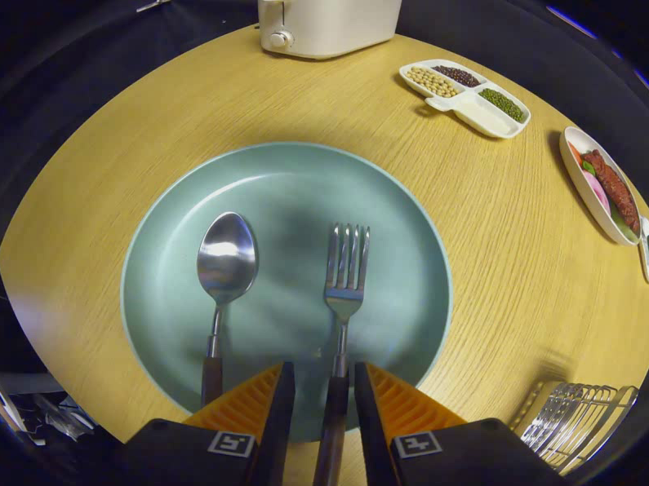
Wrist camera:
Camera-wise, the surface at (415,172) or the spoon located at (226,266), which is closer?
the spoon located at (226,266)
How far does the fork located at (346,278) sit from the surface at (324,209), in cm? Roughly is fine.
6 cm
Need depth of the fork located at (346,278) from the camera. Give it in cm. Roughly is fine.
16 cm
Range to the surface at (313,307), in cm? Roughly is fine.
16 cm
